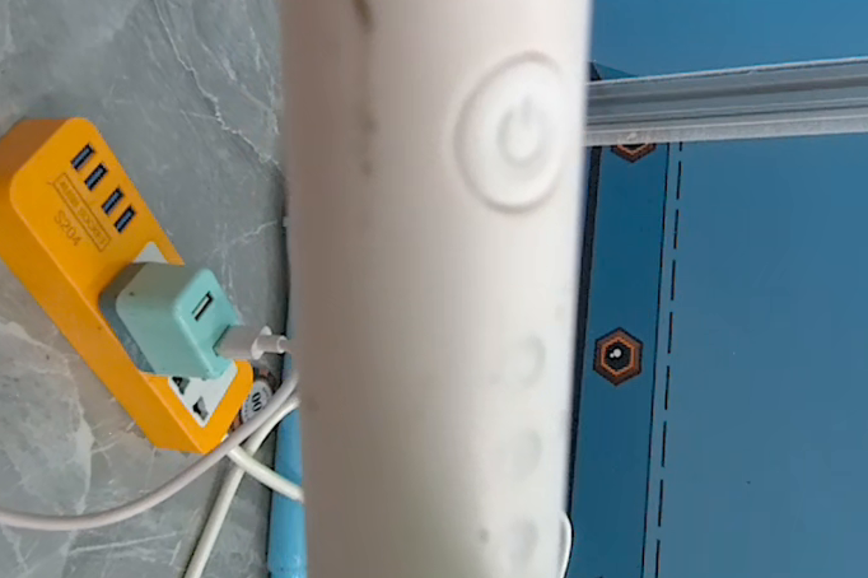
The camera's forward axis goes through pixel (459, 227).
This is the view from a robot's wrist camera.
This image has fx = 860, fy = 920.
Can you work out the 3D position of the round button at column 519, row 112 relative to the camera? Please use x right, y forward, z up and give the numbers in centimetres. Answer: (0.6, 6.0, 0.7)
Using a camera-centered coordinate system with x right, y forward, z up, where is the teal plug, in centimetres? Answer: (-10.2, 32.7, -3.0)
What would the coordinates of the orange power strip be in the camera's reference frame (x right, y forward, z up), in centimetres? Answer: (-14.8, 33.0, 0.8)
